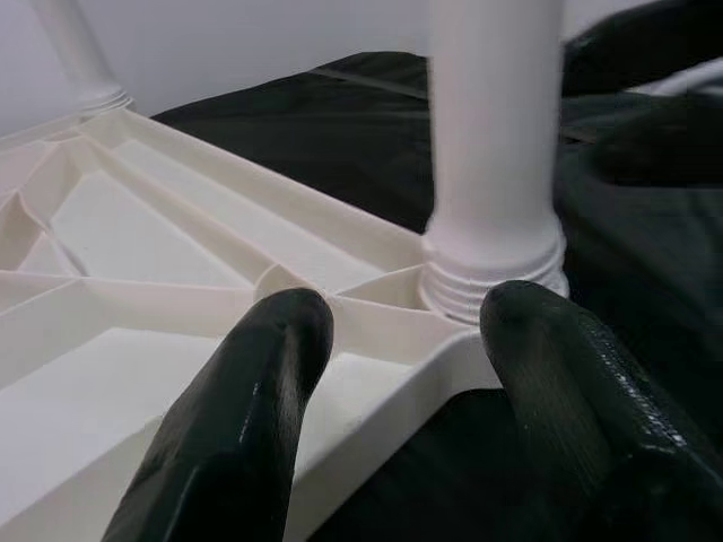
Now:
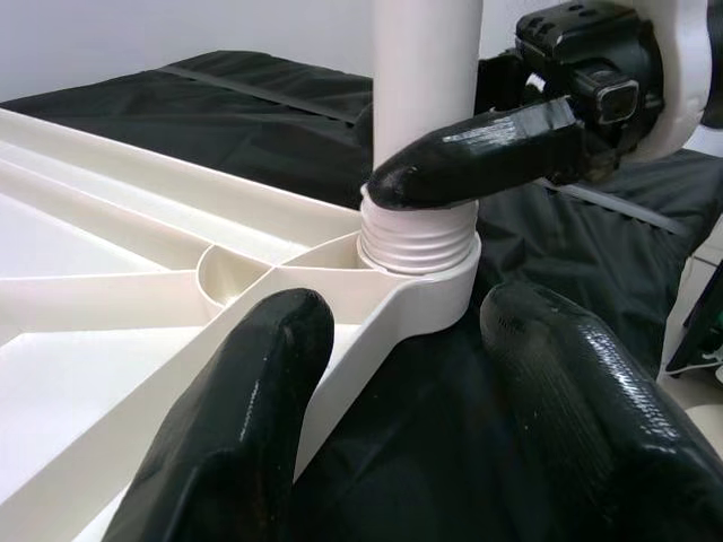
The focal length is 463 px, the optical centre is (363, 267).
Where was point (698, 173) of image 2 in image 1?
out of view
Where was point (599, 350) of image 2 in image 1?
on the gripper
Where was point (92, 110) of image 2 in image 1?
[248, 110]
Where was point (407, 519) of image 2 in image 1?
out of view
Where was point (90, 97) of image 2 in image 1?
[248, 99]
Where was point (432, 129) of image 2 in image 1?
moved
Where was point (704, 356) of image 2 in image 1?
out of view
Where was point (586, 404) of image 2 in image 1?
on the gripper
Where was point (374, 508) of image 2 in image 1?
out of view
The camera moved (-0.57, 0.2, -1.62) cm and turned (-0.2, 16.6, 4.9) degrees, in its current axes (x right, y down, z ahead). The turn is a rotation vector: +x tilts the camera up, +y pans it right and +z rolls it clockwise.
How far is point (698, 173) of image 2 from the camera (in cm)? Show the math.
Match in image 1: out of view, so can't triangulate
Estimated depth ~ 32.1 cm
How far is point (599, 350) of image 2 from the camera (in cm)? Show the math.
Match in image 1: it moves with the camera, so can't triangulate
Estimated depth ~ 6.6 cm
